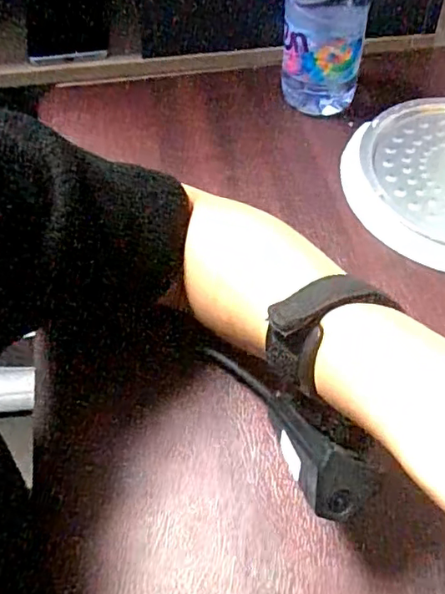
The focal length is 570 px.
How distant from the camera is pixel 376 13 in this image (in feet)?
2.430

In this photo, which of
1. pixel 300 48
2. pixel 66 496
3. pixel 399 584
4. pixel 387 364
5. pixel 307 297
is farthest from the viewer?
pixel 300 48

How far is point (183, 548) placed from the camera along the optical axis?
1.037 ft

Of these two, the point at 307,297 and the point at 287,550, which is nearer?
the point at 307,297

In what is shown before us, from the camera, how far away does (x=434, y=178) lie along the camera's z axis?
1.480 feet

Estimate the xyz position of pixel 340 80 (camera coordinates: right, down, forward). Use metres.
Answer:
(0.104, -0.191, 0.484)

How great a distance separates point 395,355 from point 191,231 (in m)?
0.150

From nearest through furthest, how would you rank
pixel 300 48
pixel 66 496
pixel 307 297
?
pixel 307 297
pixel 66 496
pixel 300 48

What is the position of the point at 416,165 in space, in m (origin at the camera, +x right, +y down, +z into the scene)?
(0.162, -0.111, 0.460)

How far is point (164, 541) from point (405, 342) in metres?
0.181

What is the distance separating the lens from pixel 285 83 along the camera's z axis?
50.9 cm

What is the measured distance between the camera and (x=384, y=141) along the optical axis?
1.539ft

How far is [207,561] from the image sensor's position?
31.2cm

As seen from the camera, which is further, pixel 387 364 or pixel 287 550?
pixel 287 550

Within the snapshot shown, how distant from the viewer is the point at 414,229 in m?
0.419

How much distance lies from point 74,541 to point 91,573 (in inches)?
0.72

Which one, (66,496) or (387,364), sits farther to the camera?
(66,496)

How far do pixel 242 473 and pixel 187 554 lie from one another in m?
0.050

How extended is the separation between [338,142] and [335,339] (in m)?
0.299

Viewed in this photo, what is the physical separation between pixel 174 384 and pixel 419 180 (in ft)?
0.851

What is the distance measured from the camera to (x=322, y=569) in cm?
30.4

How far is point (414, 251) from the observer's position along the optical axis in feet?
1.384

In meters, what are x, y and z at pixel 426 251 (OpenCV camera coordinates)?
(0.153, -0.034, 0.418)
